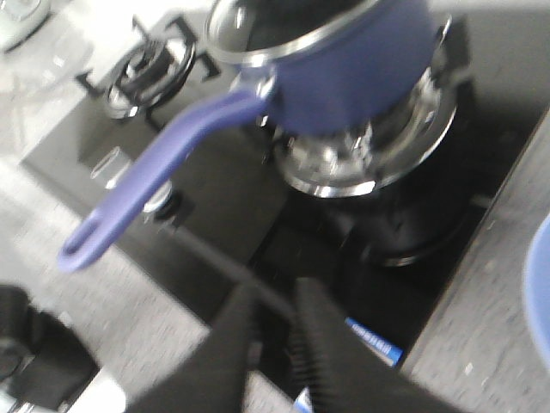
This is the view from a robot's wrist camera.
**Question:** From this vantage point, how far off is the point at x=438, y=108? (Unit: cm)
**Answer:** around 37.0 centimeters

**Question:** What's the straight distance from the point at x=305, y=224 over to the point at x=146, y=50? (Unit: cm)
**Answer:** around 47.0 centimeters

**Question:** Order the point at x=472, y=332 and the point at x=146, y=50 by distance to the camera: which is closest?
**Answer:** the point at x=472, y=332

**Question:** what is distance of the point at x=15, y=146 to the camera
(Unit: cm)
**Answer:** around 80.3 centimeters

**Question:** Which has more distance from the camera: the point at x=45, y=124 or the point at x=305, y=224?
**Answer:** the point at x=45, y=124

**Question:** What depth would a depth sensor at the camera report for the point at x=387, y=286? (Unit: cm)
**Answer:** around 30.9 centimeters

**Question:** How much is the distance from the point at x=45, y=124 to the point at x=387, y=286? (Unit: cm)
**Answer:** around 74.2 centimeters

